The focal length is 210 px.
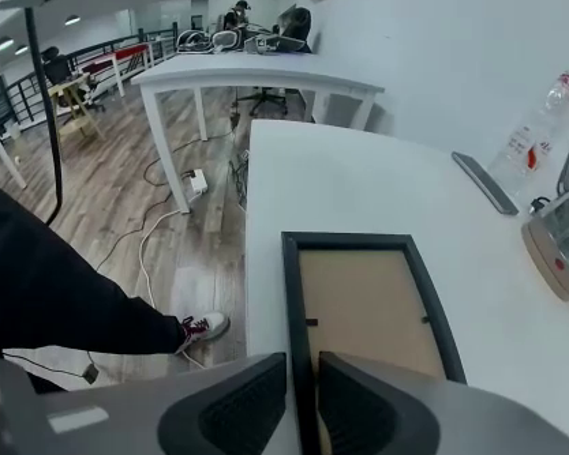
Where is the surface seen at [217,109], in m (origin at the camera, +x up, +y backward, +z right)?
(1.439, -2.345, -0.824)

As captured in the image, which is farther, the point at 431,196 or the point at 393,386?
the point at 431,196

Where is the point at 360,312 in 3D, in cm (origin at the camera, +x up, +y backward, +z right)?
(-5.8, -12.5, 5.2)

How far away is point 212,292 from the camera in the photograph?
90.3 centimetres

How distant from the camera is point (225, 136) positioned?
1879 millimetres

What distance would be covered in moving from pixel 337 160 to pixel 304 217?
11.6 centimetres

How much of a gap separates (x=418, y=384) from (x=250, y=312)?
104 mm

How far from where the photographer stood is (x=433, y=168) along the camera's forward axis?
0.290m

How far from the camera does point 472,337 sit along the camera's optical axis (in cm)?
11.7

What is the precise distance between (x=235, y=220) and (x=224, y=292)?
1.470 ft

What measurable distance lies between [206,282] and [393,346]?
95.3cm

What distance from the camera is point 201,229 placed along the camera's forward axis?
113.6 cm

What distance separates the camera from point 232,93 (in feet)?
9.159

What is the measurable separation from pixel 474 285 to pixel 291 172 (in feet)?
0.757

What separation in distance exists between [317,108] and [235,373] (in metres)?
2.387

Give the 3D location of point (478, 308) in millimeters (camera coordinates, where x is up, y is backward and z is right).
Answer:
(-73, -135, 184)

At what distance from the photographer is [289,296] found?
0.127m

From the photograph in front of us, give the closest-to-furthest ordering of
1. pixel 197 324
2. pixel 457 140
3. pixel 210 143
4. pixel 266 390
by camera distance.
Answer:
pixel 266 390, pixel 457 140, pixel 197 324, pixel 210 143

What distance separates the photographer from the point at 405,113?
73.6 cm

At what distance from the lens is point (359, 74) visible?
0.916 m

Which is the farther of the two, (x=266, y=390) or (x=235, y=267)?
(x=235, y=267)

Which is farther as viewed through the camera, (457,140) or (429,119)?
(429,119)

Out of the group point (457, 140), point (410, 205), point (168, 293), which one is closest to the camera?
point (410, 205)
